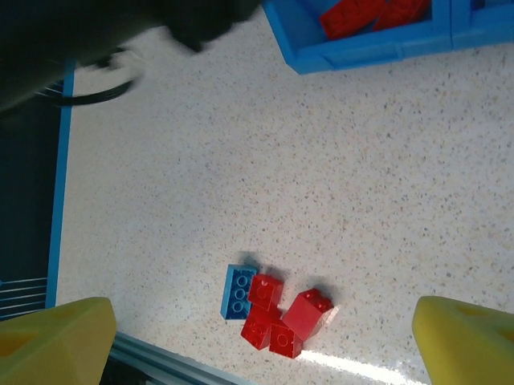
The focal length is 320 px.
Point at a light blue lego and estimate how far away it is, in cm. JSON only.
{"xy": [238, 290], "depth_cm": 38.6}
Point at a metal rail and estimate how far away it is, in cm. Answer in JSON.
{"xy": [161, 357], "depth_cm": 48.4}
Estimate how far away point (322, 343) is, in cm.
34.0
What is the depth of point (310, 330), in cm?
31.7
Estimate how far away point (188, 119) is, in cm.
50.0
